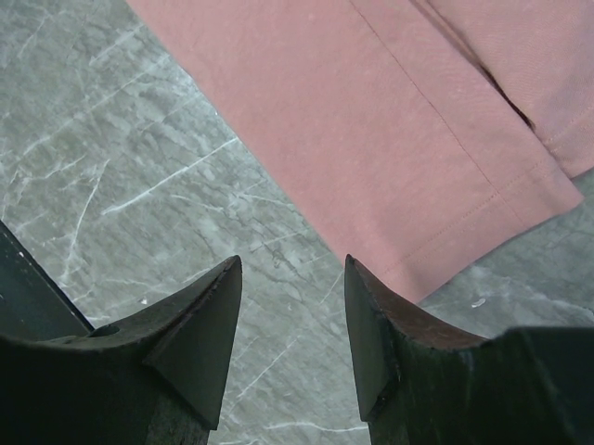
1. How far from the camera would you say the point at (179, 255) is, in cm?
29.1
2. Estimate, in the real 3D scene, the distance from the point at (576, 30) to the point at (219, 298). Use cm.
20.4
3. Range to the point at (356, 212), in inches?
9.1
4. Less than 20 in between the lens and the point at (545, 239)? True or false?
true
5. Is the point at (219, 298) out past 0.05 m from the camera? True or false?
true
